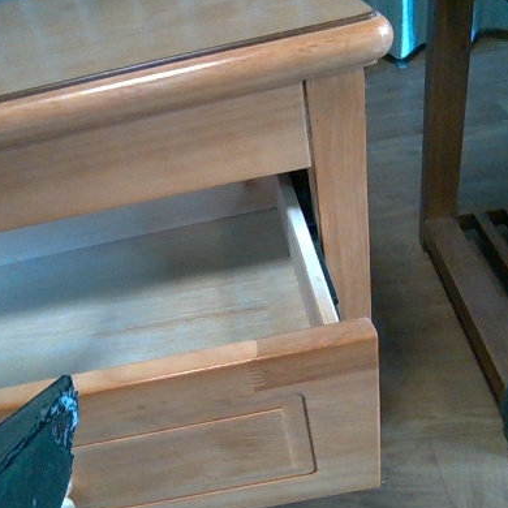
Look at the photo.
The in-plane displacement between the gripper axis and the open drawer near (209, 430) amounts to 2 cm left and 14 cm down.
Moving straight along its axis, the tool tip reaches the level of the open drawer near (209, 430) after 12 cm.
